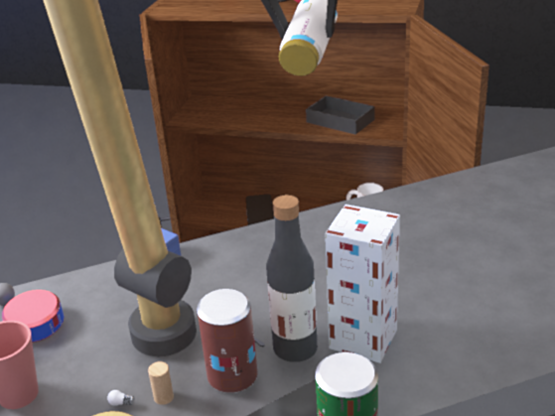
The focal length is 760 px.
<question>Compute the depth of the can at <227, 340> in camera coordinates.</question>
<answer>91.2 cm</answer>
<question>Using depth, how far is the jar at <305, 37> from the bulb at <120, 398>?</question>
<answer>56.9 cm</answer>
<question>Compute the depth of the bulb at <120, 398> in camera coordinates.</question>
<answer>94.5 cm</answer>
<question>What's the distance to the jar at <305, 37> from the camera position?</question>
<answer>110.7 cm</answer>
